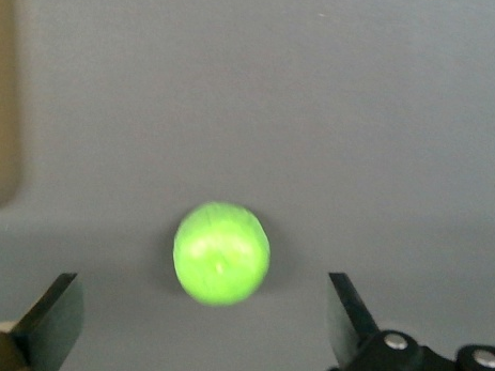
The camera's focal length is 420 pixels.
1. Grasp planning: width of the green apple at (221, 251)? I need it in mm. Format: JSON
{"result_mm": 71}
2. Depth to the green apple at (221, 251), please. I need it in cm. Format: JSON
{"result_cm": 29.5}
